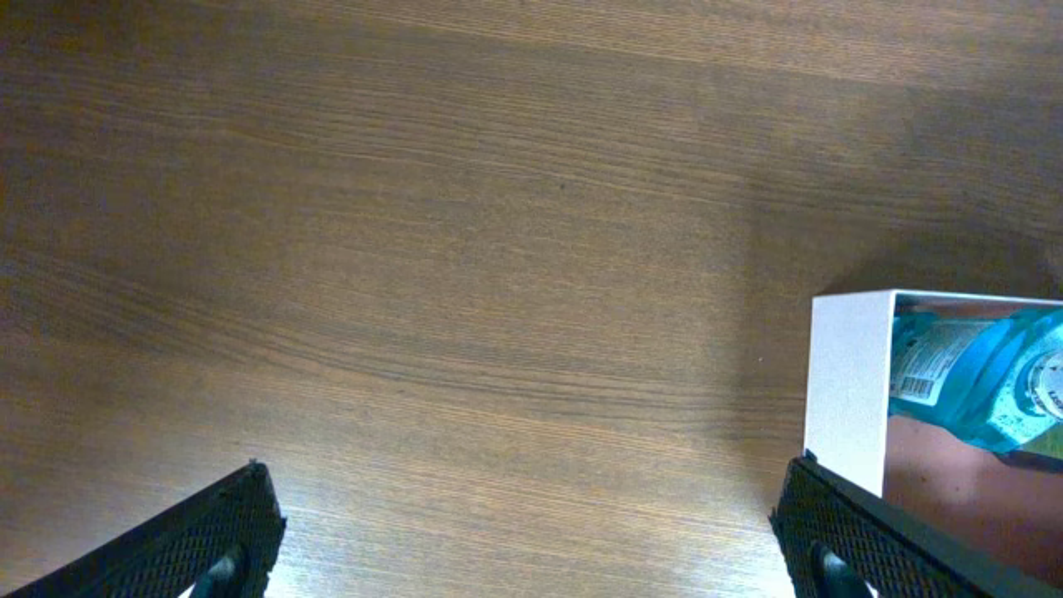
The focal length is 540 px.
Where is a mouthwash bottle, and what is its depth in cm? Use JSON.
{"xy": [975, 367], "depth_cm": 27.4}
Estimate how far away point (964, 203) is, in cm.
38.7
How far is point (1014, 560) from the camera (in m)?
0.37
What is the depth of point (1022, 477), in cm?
37.6
